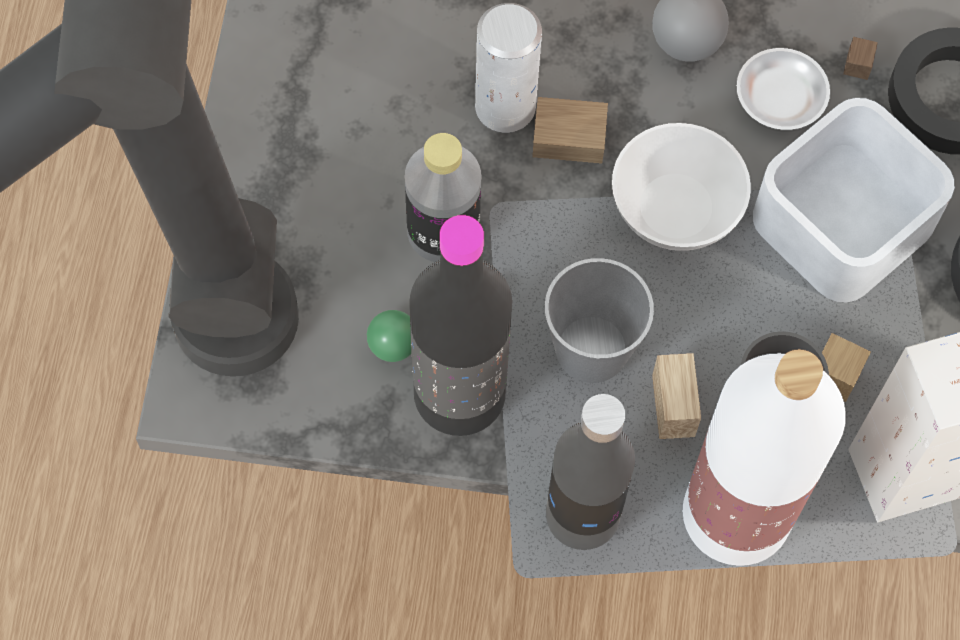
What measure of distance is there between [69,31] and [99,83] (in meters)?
0.038

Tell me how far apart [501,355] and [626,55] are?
1.270 feet

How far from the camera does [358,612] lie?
247.4 centimetres

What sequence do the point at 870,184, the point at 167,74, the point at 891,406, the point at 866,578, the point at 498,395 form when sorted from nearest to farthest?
the point at 167,74 < the point at 891,406 < the point at 498,395 < the point at 870,184 < the point at 866,578

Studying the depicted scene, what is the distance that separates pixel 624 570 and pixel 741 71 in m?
0.462

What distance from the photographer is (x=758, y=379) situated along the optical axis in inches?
52.77

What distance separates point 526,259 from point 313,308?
185 mm

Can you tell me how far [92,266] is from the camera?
8.713 ft

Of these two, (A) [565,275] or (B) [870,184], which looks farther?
(B) [870,184]

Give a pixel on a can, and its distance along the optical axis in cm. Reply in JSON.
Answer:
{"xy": [507, 67], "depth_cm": 161.2}

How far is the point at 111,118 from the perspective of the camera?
4.067 ft

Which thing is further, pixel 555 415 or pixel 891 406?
pixel 555 415

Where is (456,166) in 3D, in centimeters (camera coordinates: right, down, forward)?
(-1.9, -12.1, 155.1)

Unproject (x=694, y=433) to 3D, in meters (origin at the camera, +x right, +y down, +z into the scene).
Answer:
(0.175, 0.092, 1.603)

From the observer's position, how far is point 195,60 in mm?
2783

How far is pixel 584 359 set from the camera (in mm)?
1555

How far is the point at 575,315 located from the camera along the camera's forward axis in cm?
163.8

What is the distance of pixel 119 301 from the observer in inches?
103.78
